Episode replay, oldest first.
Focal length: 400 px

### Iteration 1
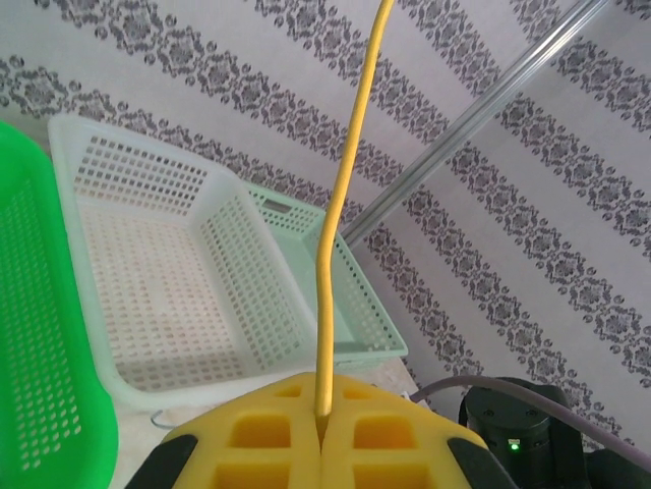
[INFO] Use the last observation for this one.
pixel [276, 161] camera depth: 74 cm
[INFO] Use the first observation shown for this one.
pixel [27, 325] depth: 32 cm

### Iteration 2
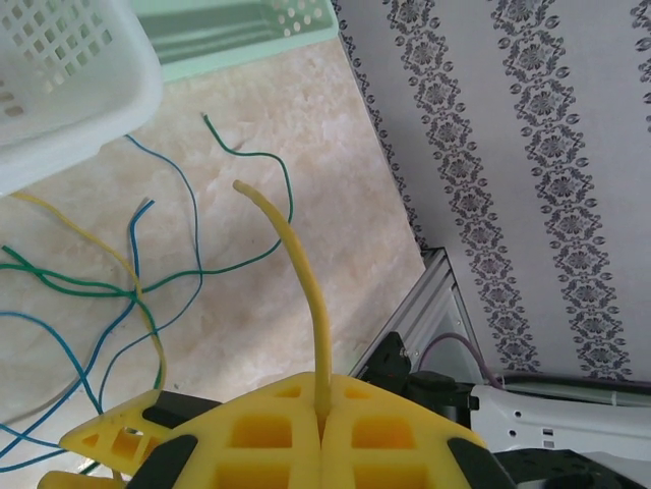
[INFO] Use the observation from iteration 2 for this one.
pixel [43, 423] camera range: 27 cm
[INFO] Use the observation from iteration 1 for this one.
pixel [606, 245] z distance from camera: 68 cm
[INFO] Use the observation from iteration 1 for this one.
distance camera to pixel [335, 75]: 65 cm
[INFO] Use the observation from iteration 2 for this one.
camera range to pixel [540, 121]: 53 cm
